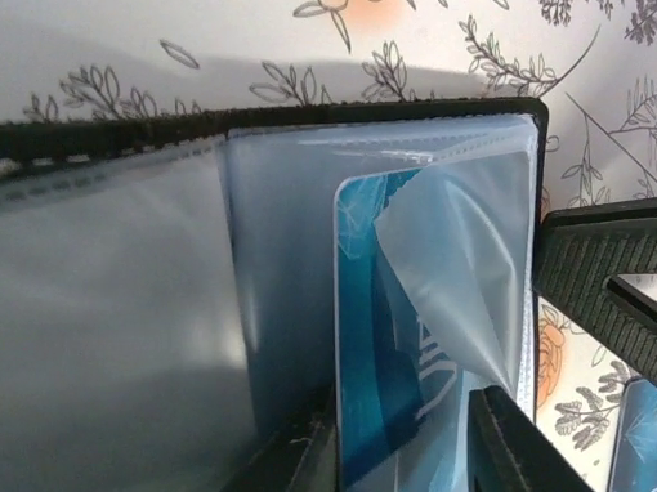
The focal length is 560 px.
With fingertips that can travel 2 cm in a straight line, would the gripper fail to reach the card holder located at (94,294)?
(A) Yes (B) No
A
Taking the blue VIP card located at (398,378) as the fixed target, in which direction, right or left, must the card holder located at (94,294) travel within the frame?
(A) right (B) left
A
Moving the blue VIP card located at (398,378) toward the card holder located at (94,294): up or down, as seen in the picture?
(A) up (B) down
A
